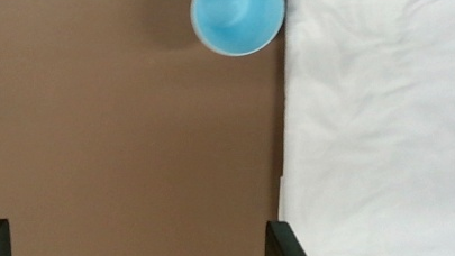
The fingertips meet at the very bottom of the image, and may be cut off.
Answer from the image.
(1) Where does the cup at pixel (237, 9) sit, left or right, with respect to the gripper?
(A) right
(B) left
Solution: A
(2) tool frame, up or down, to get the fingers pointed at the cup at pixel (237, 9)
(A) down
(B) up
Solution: B
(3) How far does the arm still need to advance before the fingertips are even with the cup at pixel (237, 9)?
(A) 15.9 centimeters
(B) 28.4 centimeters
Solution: B
